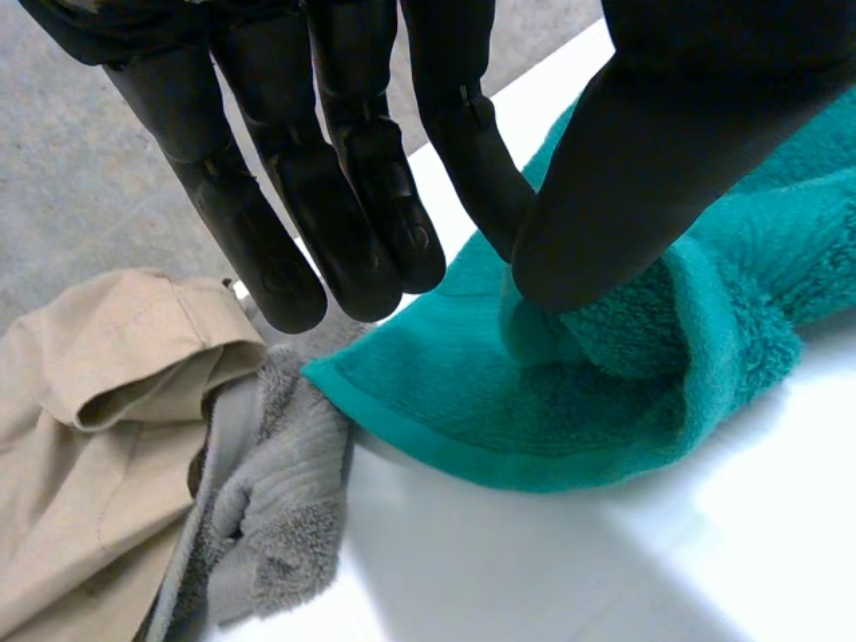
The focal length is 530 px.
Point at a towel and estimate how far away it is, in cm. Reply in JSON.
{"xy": [503, 393], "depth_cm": 21.2}
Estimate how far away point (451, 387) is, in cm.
22.9
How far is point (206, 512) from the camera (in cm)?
19.1
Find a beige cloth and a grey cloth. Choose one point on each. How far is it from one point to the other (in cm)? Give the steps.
Beige cloth: pixel (109, 371), depth ~ 19.8 cm
Grey cloth: pixel (257, 551), depth ~ 18.7 cm
Gap in the image plane ~ 8.8 cm
Depth gap = 19.8 - 18.7 = 1.1 cm
Straight-line distance = sqrt(gap in the image plane**2 + depth gap**2) = sqrt(8.8**2 + 1.1**2) = 8.9 cm
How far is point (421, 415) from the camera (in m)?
0.219
